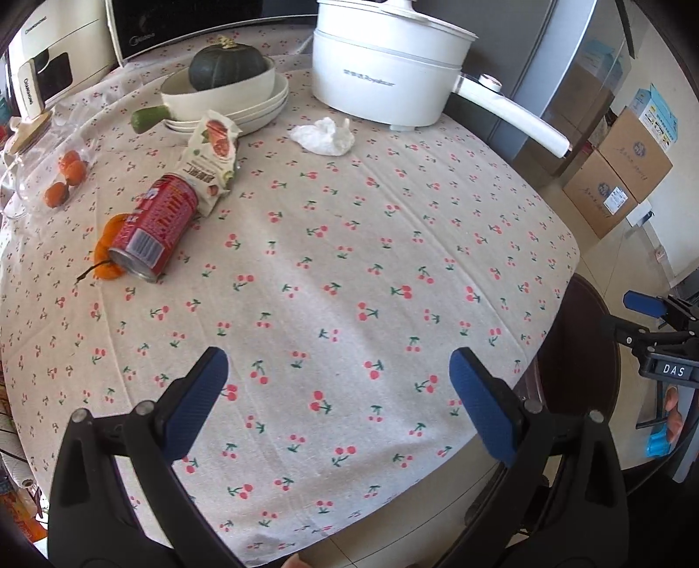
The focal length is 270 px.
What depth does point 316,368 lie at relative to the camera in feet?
0.592

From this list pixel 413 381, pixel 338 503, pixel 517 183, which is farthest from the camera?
pixel 517 183

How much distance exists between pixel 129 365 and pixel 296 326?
0.476 ft

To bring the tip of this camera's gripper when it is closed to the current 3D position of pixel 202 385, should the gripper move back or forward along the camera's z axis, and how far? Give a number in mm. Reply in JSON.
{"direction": "back", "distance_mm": 47}

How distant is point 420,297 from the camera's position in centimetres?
20.8

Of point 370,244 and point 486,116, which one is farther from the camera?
point 486,116

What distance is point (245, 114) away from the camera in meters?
0.245

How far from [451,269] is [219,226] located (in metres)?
0.213

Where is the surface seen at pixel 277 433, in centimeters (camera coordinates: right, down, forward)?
(-4.1, 10.7, 15.6)

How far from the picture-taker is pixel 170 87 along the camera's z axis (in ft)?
0.758

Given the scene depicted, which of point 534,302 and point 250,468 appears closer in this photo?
point 250,468

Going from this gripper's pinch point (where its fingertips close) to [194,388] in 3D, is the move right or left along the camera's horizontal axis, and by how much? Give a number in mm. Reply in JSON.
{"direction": "left", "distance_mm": 49}

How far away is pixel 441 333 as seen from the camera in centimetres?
19.3

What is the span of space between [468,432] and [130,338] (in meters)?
0.275

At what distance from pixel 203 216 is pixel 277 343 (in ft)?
0.467

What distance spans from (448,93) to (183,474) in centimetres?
52.0

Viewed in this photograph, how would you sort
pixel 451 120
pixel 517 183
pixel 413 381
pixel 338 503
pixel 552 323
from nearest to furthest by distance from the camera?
pixel 338 503 < pixel 413 381 < pixel 552 323 < pixel 517 183 < pixel 451 120

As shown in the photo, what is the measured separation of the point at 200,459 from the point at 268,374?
0.282 ft

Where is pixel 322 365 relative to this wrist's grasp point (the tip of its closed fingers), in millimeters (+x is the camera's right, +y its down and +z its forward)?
(-11, 29, 51)

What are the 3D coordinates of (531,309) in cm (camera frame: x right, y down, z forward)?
(19.2, 3.5, 21.6)

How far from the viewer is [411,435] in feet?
0.509

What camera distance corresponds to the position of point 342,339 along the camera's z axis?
18.8 centimetres

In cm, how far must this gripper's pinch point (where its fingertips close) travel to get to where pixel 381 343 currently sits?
6.6

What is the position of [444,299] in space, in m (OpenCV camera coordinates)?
(0.088, 0.020, 0.209)

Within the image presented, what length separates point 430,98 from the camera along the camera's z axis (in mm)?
292

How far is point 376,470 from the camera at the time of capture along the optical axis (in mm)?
142

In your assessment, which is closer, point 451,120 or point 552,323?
point 552,323
